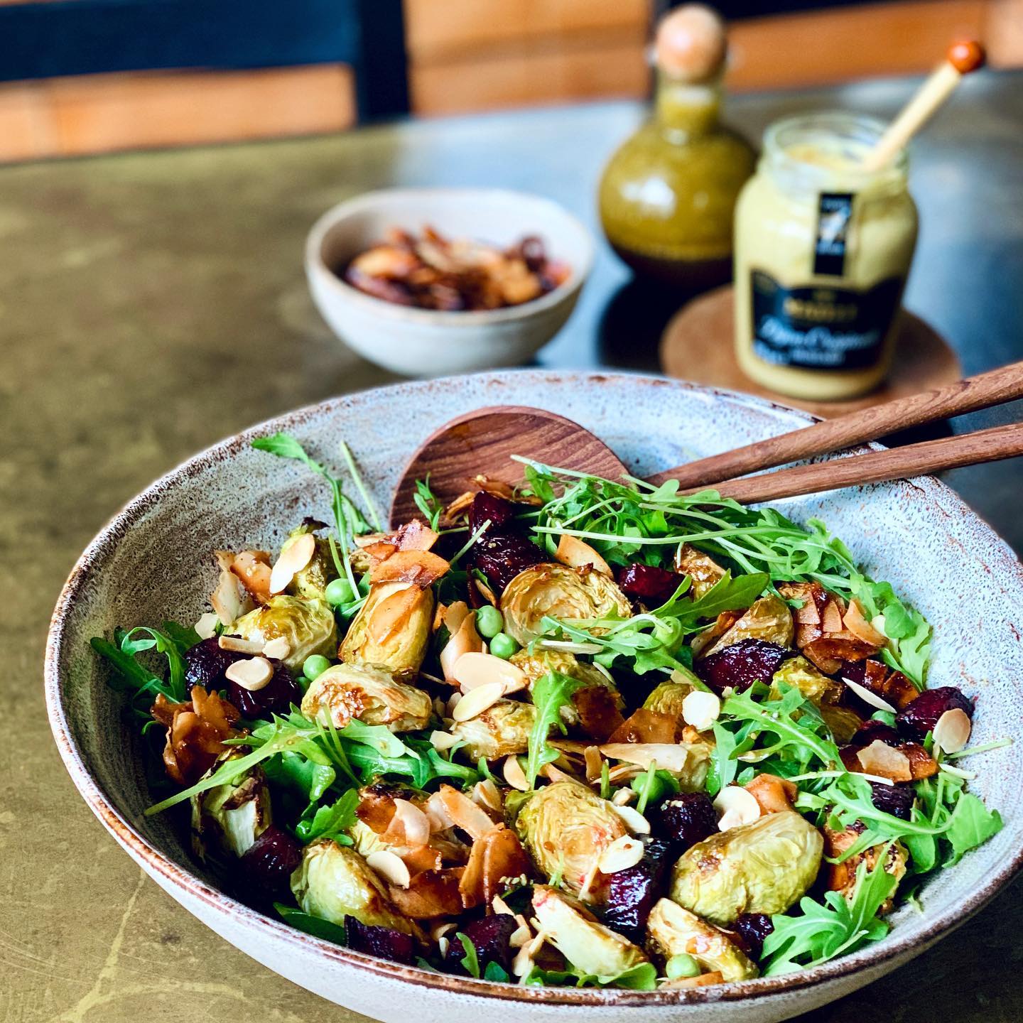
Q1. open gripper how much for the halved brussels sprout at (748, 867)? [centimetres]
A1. 2.1

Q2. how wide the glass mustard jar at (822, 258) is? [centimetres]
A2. 5.7

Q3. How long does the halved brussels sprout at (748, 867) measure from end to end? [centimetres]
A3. 3.7

